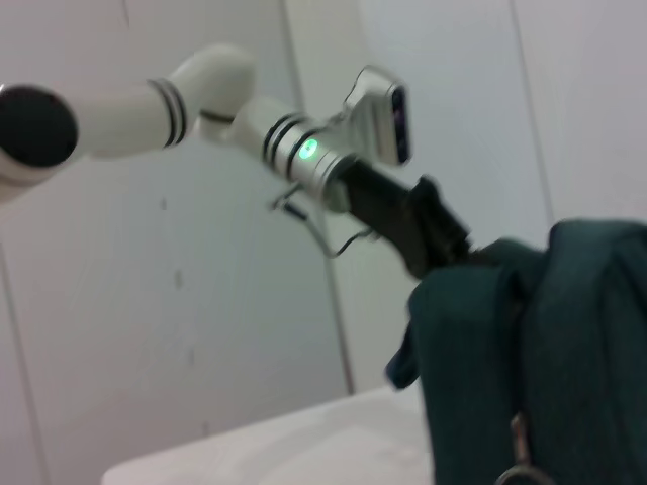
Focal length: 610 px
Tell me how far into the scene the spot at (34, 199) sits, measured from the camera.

Measured from the camera, the spot at (34, 199) is 141.0 cm away.

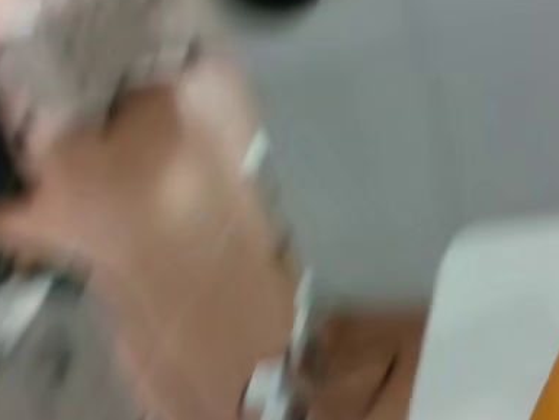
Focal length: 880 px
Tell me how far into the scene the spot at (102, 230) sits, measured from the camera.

Measured from the camera, the spot at (102, 230) is 267.0 cm away.

